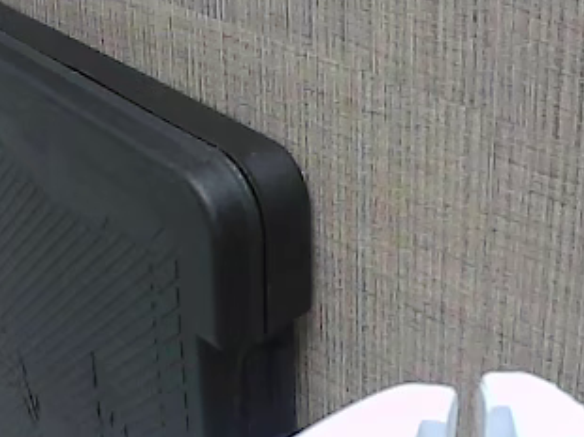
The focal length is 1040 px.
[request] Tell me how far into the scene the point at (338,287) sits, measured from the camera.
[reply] approximately 0.161 m
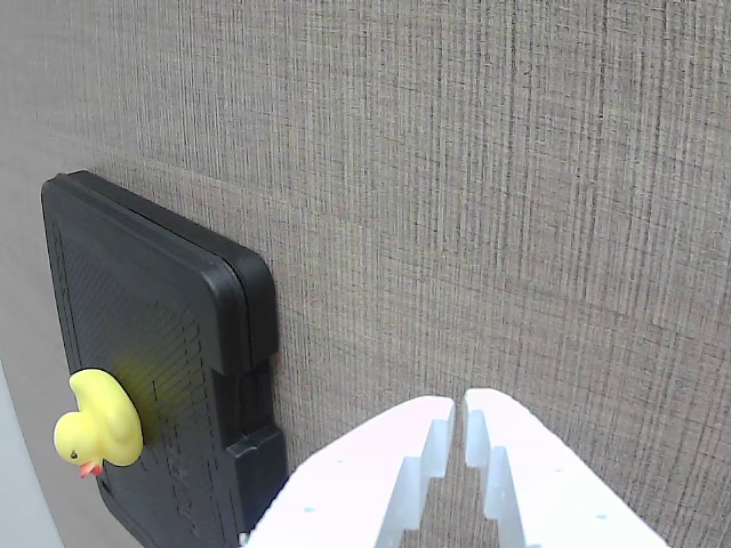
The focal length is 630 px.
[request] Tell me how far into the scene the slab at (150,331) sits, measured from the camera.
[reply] approximately 0.166 m
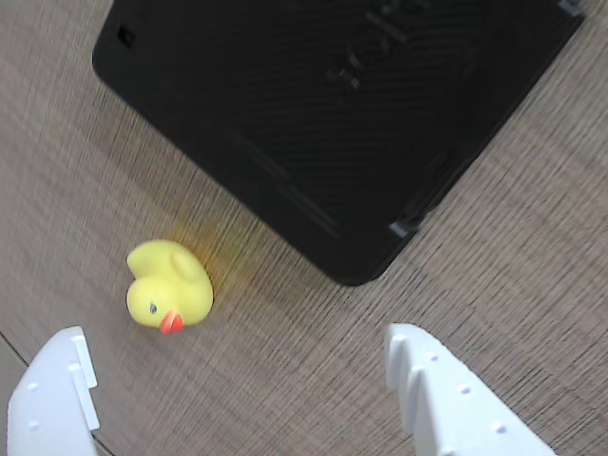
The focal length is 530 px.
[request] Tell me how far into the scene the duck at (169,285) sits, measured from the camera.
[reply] approximately 0.168 m
